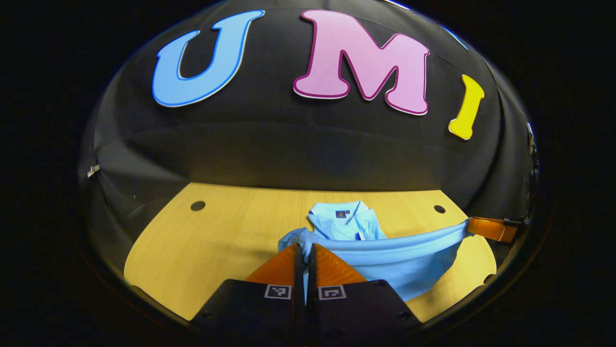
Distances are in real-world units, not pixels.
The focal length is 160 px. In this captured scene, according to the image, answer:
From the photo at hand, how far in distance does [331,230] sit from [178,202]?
0.525 m

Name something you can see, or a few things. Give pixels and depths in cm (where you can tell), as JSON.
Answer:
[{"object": "blue shirt", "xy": [385, 258]}, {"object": "tabletop", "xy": [216, 241], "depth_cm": 29.9}]

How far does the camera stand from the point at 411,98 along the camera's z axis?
0.898 feet

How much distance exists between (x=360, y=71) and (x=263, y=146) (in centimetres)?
31.5

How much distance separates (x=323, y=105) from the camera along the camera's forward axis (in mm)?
307

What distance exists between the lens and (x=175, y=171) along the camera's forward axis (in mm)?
447

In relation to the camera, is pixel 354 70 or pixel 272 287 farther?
pixel 354 70

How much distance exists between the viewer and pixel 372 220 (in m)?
0.366

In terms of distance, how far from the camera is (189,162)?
41.7 cm

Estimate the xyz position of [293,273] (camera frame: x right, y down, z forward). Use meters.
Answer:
(-0.009, 0.074, 0.085)

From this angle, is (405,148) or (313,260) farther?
(405,148)

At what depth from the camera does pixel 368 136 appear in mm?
359

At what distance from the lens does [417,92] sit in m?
0.260

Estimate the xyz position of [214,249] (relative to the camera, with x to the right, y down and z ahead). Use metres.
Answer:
(-0.214, 0.194, 0.275)

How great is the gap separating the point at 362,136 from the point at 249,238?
398 mm

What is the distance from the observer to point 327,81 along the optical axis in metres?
0.265

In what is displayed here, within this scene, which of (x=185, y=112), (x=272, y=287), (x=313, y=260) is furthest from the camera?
(x=185, y=112)

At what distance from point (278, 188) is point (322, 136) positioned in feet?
0.823
